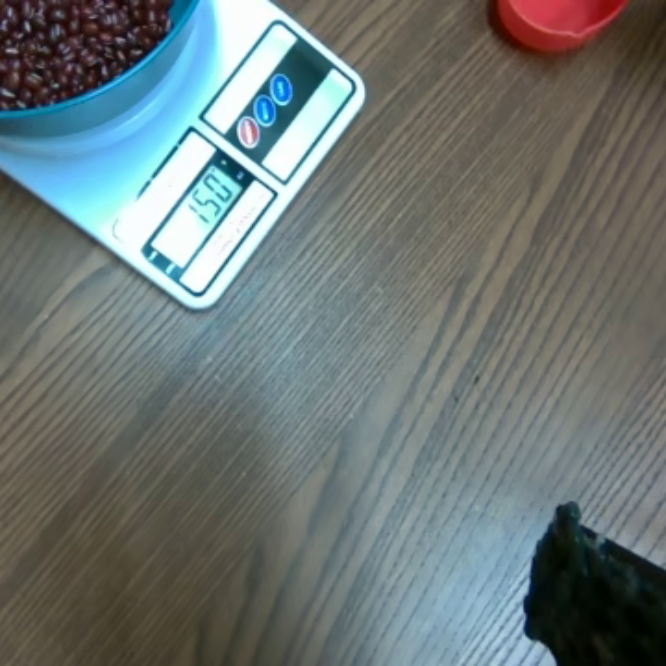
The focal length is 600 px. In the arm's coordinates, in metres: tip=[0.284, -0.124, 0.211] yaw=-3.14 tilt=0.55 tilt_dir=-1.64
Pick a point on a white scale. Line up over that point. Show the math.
White scale: at (174, 182)
Spot straight below the gripper: (236, 438)
Offset right in the picture ~ -0.033 m
Offset up in the picture ~ 0.127 m
Picture right, in the arm's axes = (cos(yaw), sin(yaw)) = (cos(-3.14), sin(-3.14)) = (-1.000, -0.002)
Picture up, in the arm's axes = (-sin(yaw), cos(yaw)) = (0.002, -1.000)
Move = offset right * picture right + offset up * picture up = -0.033 * (-1.000, -0.002) + 0.127 * (0.002, -1.000) = (0.033, -0.127) m
Goal = tip + move = (0.284, -0.124) + (0.033, -0.127) = (0.317, -0.251) m
Distance to move = sqrt(0.033**2 + (-0.127)**2) = 0.131 m
Lined up before moving (within 0.02 m)? 0.131 >= 0.02, so no
